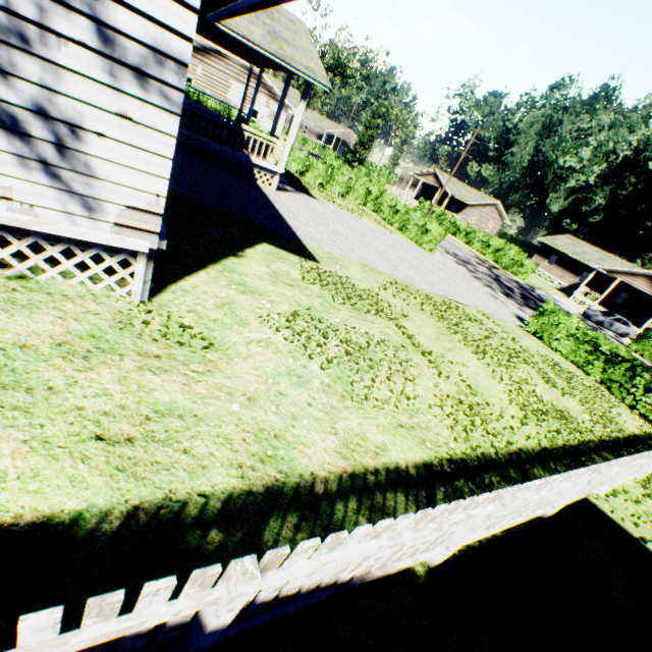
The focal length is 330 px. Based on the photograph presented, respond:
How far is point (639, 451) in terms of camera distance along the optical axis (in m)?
9.83

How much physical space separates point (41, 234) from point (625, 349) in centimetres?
2064

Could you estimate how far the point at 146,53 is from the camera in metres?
3.20

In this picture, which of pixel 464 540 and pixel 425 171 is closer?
pixel 464 540

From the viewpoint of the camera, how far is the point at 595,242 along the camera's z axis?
56562mm

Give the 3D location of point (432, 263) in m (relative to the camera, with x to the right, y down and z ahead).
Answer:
(7.02, -4.13, 21.48)

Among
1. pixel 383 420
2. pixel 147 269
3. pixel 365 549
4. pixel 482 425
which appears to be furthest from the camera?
pixel 482 425

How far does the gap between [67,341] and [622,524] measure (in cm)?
882

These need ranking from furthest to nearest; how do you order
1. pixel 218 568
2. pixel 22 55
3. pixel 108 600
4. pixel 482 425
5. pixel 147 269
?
pixel 482 425
pixel 147 269
pixel 22 55
pixel 218 568
pixel 108 600

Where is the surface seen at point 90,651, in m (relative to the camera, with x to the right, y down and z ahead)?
(-1.08, 1.49, 1.50)

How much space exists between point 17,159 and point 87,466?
123 inches

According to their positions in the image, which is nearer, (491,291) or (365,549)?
(365,549)

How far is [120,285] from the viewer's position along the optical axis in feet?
15.9

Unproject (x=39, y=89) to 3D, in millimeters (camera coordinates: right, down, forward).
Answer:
(-2703, -2232, 3072)

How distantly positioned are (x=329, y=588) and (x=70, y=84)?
5070 millimetres

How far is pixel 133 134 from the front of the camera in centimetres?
354

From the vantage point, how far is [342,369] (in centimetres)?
539

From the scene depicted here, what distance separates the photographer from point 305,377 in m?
4.88

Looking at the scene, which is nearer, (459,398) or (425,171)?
(459,398)

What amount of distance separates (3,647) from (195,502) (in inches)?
49.1

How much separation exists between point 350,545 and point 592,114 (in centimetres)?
10679

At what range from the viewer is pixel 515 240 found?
241 feet

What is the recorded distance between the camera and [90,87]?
3191mm
